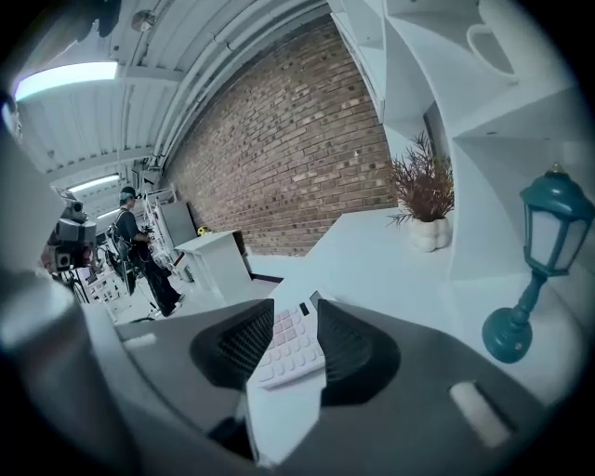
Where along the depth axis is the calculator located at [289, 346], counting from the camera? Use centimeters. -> roughly 16.6cm
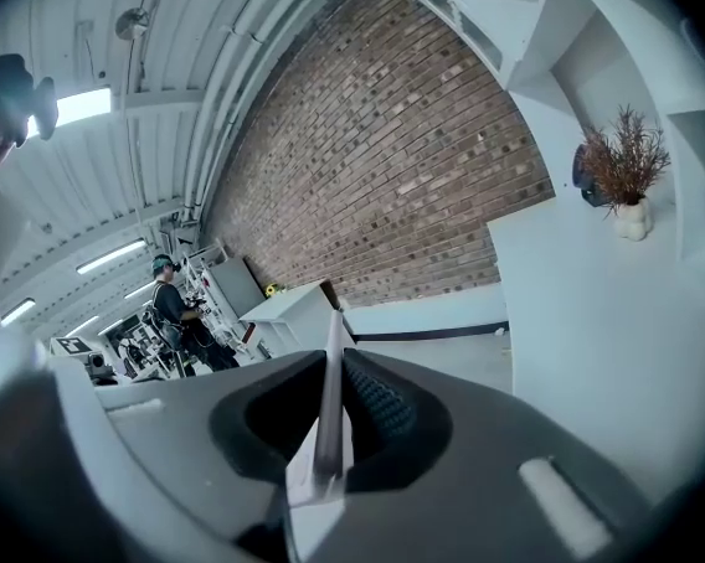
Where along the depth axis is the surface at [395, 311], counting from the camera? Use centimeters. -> roughly 154.1cm
